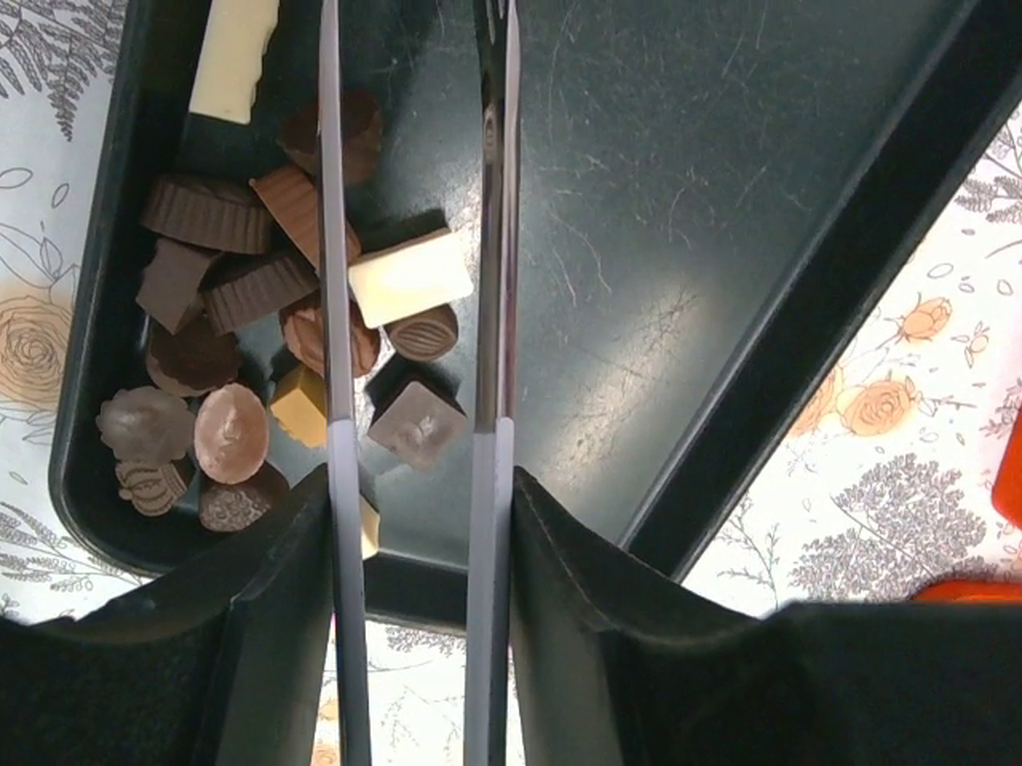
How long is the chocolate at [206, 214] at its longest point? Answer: 1.3in end to end.
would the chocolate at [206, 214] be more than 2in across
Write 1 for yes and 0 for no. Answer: 0
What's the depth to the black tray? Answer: Approximately 8.6in.
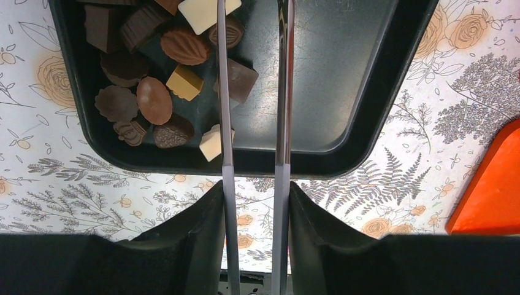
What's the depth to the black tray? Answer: Approximately 8.0in.
